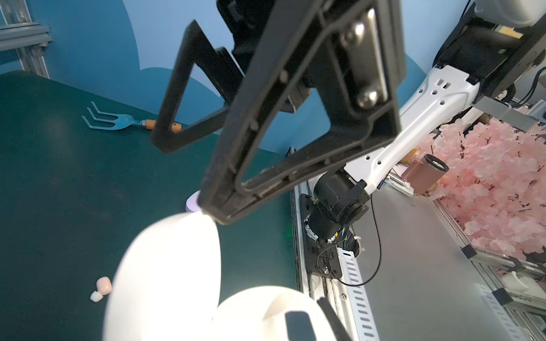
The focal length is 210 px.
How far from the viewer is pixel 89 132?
44.0 centimetres

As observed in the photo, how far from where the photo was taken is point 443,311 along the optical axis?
41.7 cm

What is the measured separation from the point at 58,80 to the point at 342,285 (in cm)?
84.4

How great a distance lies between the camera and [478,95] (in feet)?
1.032

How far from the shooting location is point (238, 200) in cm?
7.7

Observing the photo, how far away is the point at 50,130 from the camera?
409 millimetres

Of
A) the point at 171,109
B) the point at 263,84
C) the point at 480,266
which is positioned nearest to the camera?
the point at 263,84

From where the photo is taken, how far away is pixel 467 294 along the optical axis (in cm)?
47.8

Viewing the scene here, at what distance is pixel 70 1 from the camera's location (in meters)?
0.490

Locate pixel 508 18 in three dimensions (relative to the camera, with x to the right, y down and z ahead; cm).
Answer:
(23.7, -14.2, 24.3)

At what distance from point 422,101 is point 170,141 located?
35.3cm

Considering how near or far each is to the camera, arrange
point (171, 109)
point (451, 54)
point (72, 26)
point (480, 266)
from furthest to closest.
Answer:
point (480, 266), point (72, 26), point (451, 54), point (171, 109)

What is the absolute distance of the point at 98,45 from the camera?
21.04 inches

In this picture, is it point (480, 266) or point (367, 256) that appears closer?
point (367, 256)

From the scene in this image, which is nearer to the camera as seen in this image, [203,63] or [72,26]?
[203,63]

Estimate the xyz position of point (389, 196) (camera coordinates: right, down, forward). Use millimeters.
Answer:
(370, 83, 686)

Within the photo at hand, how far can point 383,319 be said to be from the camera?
0.355 metres

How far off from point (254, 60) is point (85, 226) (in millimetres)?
373

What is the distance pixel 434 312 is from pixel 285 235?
32.4cm

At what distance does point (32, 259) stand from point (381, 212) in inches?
27.92

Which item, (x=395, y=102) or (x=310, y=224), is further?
(x=310, y=224)

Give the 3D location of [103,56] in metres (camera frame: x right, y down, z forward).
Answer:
(-0.429, -0.267, 0.548)

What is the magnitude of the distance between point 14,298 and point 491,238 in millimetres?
1054
